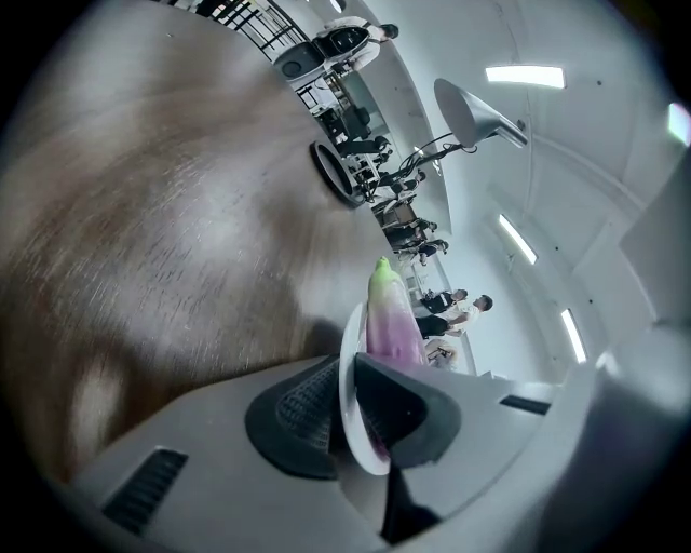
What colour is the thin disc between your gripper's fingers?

The disc is white.

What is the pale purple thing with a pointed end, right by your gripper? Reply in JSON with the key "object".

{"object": "eggplant"}

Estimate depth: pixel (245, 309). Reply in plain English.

Measured from the camera, pixel (245, 309) is 0.3 feet away.

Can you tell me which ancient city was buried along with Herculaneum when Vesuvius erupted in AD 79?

Pompeii was buried along with Herculaneum in that eruption.

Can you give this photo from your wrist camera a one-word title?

Grasping

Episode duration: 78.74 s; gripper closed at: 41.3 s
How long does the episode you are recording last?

78.74 s

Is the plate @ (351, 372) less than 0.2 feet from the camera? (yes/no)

no

